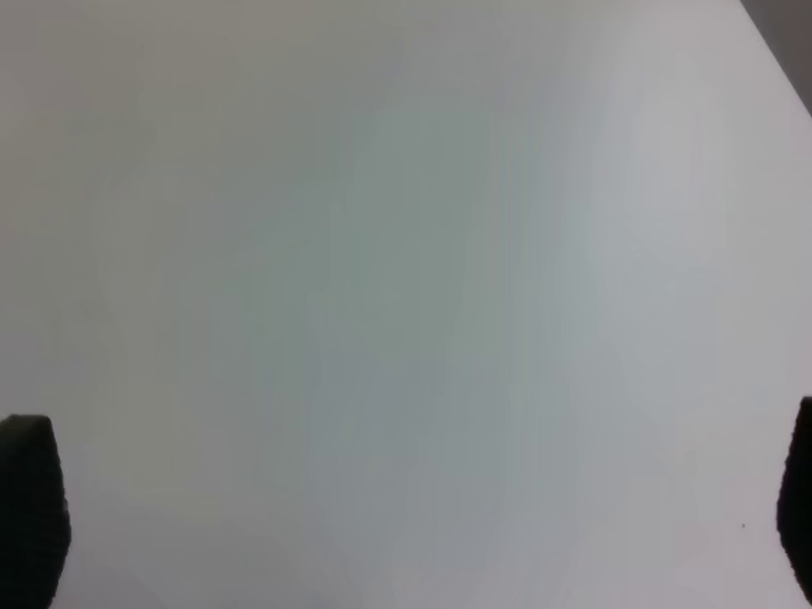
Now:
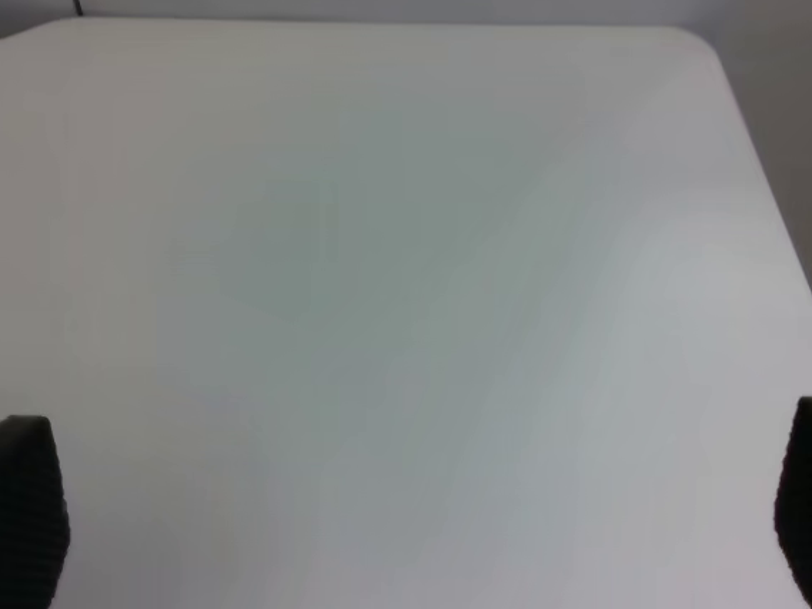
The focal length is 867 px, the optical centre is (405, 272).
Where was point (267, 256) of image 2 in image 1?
[291, 77]
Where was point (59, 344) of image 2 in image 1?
[139, 156]
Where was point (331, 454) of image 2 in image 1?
[366, 196]
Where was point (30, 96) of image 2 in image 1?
out of view
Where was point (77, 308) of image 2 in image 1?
[148, 132]
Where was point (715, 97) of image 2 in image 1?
out of view
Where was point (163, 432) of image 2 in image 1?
[232, 202]
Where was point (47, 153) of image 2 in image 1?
[101, 33]
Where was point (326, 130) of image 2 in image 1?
out of view
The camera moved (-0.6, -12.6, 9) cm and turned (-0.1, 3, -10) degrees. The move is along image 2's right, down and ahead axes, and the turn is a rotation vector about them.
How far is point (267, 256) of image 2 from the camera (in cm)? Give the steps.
Match in image 1: (291, 77)
Lens distortion: small
Without the rotation = (291, 77) rotated by (0.1, -3, 10) degrees = (281, 53)
Shift in y = 53 - 256 = -203 px
Pixels from centre = 53 - 272 = -219 px
Depth = (focal length * move down - pixels from centre * move ahead) / shift = (867 * (-12.6) - (-219) * 9) / (-203) = (-10924.2 - (-1971)) / (-203) = -8953.2 / (-203) = 44.1 cm
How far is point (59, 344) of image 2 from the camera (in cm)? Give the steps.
Match in image 1: (139, 156)
Lens distortion: small
Without the rotation = (139, 156) rotated by (0.1, -3, 10) degrees = (114, 103)
Shift in y = 103 - 344 = -241 px
Pixels from centre = 103 - 272 = -169 px
Depth = (focal length * move down - pixels from centre * move ahead) / shift = (867 * (-12.6) - (-169) * 9) / (-241) = (-10924.2 - (-1521)) / (-241) = -9403.2 / (-241) = 39.0 cm
